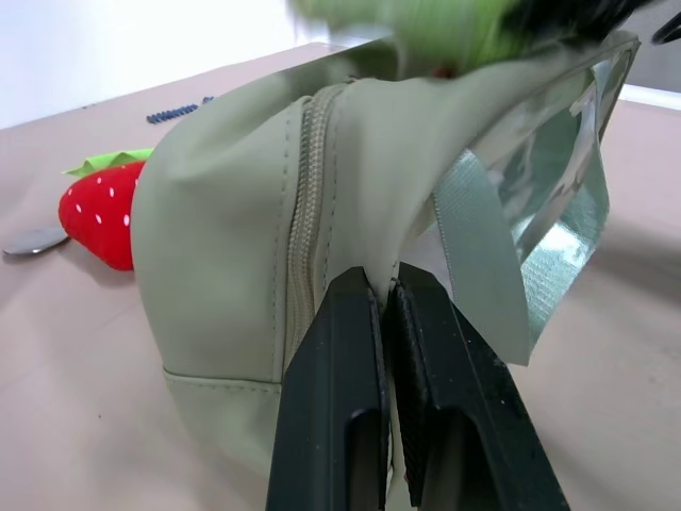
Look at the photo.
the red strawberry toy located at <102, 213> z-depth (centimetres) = 25.5
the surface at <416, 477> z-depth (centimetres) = 6.5
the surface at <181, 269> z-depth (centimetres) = 11.3
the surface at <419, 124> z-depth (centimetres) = 9.4
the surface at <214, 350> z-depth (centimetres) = 12.1
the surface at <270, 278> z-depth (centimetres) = 11.1
